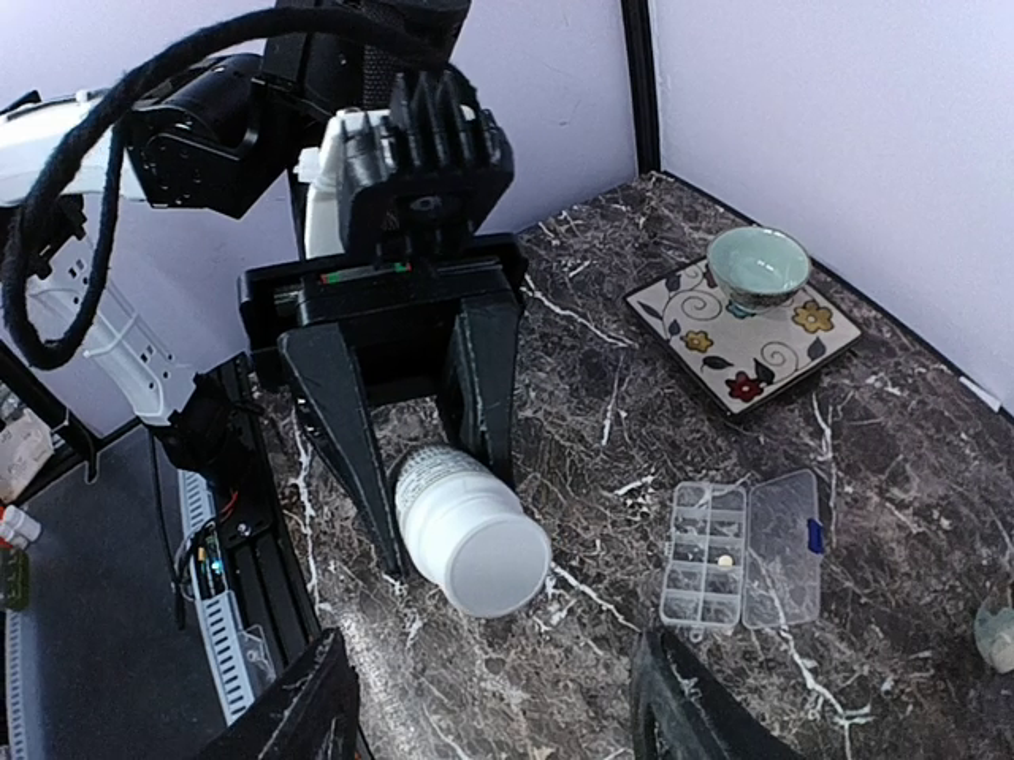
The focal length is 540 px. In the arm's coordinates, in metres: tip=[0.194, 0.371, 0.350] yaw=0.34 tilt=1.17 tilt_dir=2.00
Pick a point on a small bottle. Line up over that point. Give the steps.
Small bottle: pixel (469, 537)
Spot straight below the gripper: (583, 741)
Error right in the image ≈ -0.007 m
Error up in the image ≈ 0.029 m
Image right, in the arm's axes = (cos(yaw), sin(yaw)) = (cos(0.34), sin(0.34)) = (0.943, 0.333)
Image up, in the arm's axes = (-sin(yaw), cos(yaw)) = (-0.333, 0.943)
Move = error right × image right + error up × image up = -0.007 × (0.943, 0.333) + 0.029 × (-0.333, 0.943) = (-0.016, 0.025) m
Goal = tip + move = (0.194, 0.371) + (-0.016, 0.025) = (0.178, 0.396) m
Length of the move = √((-0.016)² + 0.025²) = 0.030 m
Lined up already (within 0.02 m)? 0.030 ≥ 0.02, so no
